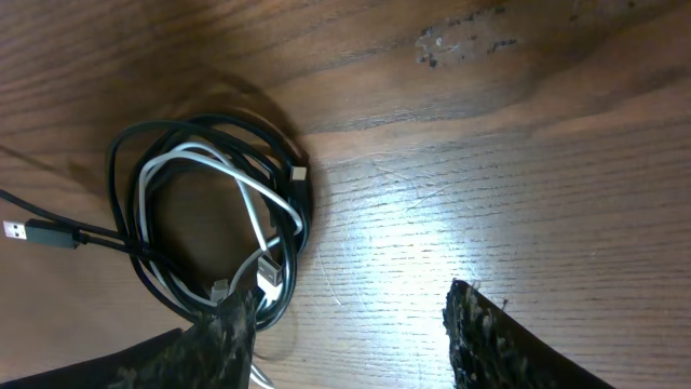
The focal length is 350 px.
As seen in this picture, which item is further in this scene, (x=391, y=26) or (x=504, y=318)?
(x=391, y=26)

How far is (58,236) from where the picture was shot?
210 mm

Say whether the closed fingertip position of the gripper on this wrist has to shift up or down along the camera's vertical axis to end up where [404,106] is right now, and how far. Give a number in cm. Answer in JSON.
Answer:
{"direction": "up", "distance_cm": 7.3}

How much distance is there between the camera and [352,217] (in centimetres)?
18.3

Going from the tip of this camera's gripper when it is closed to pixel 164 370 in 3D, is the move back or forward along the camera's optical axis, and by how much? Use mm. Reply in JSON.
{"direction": "back", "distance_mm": 38}

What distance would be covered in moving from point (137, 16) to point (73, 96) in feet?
0.24

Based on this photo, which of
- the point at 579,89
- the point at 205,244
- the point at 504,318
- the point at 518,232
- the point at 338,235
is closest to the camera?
the point at 504,318

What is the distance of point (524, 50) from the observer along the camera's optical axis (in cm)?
13.2

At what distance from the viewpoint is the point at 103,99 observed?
0.673 feet

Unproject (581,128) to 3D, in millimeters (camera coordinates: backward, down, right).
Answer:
(-136, -25, 93)

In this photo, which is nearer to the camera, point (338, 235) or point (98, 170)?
point (338, 235)

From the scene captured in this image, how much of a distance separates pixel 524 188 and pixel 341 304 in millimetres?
118

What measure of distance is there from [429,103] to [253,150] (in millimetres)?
88

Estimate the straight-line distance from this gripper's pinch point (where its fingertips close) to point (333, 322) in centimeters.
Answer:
12.8

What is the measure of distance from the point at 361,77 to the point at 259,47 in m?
0.05

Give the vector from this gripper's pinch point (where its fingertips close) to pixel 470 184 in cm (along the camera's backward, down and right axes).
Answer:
(-6.3, -3.9, 5.8)

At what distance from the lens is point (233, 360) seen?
81mm

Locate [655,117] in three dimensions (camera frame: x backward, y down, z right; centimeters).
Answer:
(-12.7, -2.8, 11.5)

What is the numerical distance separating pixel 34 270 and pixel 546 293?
15.31 inches

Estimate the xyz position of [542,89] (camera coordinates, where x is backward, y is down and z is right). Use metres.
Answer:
(-0.135, -0.040, 0.078)

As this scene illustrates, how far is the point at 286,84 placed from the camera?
0.547ft

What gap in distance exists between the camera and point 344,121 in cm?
16.5

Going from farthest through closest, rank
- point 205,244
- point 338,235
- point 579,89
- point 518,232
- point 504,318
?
point 205,244, point 338,235, point 518,232, point 579,89, point 504,318

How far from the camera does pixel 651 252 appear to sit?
0.473 feet

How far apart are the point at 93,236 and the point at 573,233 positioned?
29.6 centimetres

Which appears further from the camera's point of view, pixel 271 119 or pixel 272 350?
pixel 272 350

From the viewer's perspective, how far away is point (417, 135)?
0.515 feet
